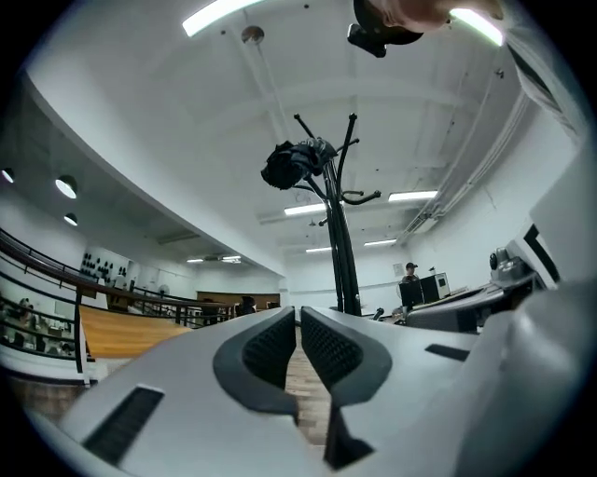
- the rack near (x=337, y=251) camera distance: 1 ft
- further back: the umbrella near (x=293, y=166) or pixel (x=421, y=301): pixel (x=421, y=301)
- pixel (x=273, y=295) depth: 18 ft
- distance camera to pixel (x=412, y=164): 9 ft
- pixel (x=229, y=284) to pixel (x=289, y=209) depth separation: 9 ft
- camera depth of pixel (x=400, y=129): 7 ft
- distance camera to pixel (x=264, y=144): 8 ft
